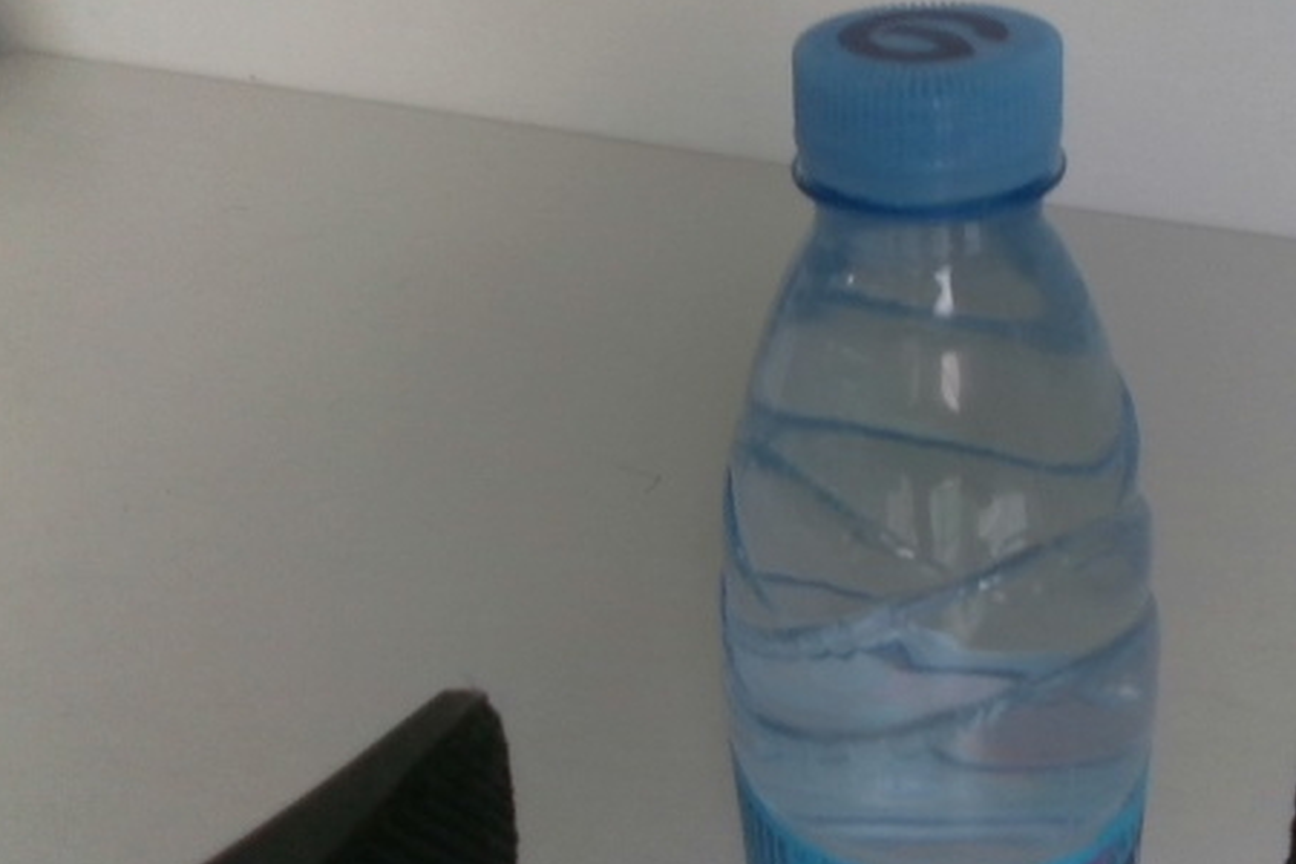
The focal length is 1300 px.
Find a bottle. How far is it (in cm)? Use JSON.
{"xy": [874, 830], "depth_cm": 17.4}
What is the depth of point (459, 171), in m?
0.57
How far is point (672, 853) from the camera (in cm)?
26.3
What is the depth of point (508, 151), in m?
0.59
